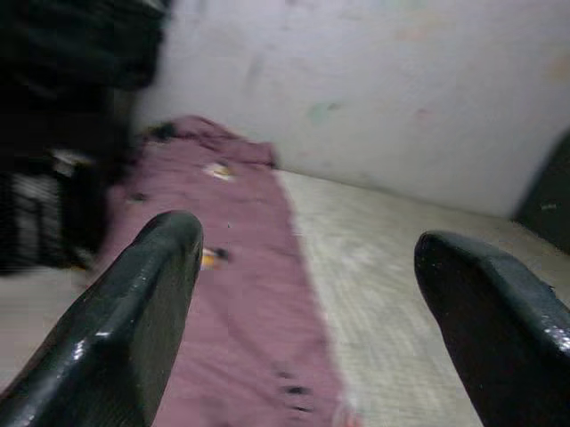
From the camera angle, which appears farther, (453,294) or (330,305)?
(330,305)

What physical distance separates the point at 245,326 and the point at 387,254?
0.564m

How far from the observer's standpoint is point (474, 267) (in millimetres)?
76

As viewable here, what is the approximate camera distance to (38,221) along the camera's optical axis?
1.012 metres

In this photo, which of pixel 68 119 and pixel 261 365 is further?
pixel 68 119

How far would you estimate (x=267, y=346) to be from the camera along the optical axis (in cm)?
56.4

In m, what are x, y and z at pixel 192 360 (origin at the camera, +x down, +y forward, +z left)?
(0.203, 0.498, 0.131)

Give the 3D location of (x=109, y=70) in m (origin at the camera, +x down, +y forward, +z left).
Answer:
(-0.347, 0.875, 0.432)

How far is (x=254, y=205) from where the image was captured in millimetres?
1002

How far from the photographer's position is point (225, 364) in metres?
0.509

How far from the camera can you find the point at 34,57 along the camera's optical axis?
0.833 m

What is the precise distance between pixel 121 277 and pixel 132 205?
0.864 meters

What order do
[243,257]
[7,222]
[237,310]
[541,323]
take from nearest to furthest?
[541,323]
[237,310]
[243,257]
[7,222]

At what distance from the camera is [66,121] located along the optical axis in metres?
0.924

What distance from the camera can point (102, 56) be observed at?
0.861 meters

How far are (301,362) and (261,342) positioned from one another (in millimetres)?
69

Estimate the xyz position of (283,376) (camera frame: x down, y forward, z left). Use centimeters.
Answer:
(23.3, 51.6, 0.6)

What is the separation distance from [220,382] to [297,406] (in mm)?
106

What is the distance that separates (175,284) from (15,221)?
1.156 m

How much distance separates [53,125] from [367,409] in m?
0.960

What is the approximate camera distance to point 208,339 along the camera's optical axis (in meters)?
0.545

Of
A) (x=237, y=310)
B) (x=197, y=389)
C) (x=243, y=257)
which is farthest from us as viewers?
(x=243, y=257)
